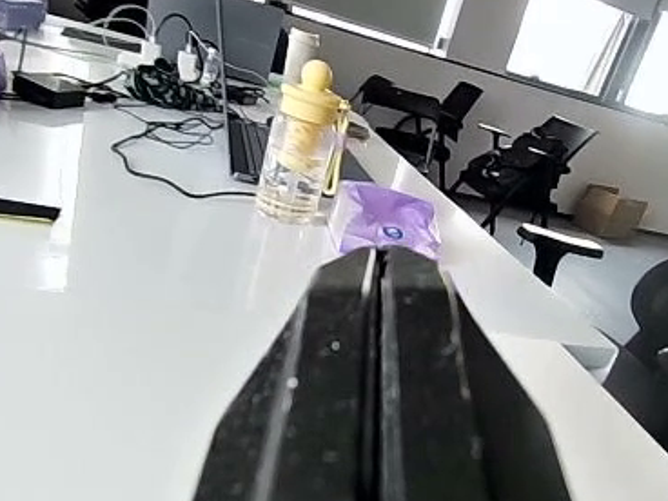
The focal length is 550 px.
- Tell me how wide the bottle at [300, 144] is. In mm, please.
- 73mm.
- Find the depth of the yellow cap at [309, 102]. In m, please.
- 0.598m.
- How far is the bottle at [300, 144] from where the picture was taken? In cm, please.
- 61.5cm.
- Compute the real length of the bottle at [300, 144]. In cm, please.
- 18.1cm.
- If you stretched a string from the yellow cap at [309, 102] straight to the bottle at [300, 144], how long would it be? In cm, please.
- 4.8cm.
